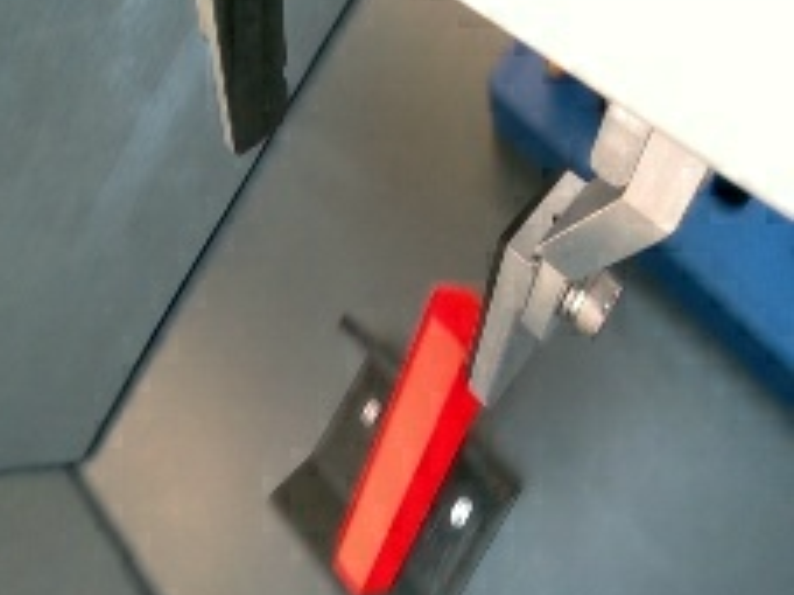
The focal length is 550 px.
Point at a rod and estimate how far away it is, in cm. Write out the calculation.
Location: (417, 442)
Endpoints: (380, 430), (452, 457)
Size in the image = sqrt((452 - 380)^2 + (457 - 430)^2) = 77 px
Real size: about 3.8 cm
Depth = focal length * real size / size in the image = 550 * 3.8 / 77 = 27.1 cm
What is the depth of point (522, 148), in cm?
35.9
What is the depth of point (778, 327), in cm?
26.5
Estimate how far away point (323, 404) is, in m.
0.394
